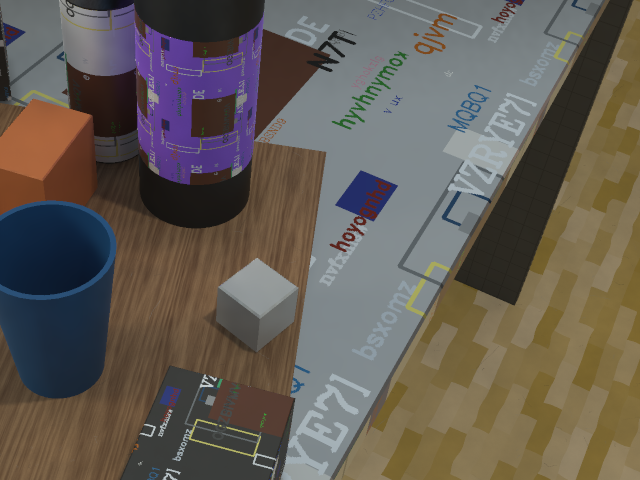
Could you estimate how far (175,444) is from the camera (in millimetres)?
478

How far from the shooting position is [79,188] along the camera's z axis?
2.142ft

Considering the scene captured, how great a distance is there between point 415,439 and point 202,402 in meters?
0.917

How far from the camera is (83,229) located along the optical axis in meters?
0.540

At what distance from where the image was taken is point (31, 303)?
1.605 feet

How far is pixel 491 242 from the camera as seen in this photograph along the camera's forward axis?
150.4 centimetres

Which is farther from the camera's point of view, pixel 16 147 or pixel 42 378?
pixel 16 147

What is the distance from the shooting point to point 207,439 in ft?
1.582

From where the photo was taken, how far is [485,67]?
83.7cm

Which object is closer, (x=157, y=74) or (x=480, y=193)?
(x=157, y=74)

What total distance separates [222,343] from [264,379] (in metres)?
0.036

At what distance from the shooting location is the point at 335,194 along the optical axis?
70.9 centimetres

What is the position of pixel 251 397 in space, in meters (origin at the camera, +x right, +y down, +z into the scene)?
(-0.034, 0.079, 0.502)

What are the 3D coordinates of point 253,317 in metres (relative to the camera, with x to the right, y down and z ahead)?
(-0.039, 0.045, 0.582)

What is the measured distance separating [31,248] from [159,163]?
11.8 centimetres

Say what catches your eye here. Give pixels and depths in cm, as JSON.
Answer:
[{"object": "box", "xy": [47, 157], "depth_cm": 60.7}, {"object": "cup", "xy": [61, 322], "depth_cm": 50.6}]

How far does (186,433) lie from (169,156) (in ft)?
0.678

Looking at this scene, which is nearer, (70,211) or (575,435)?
(70,211)
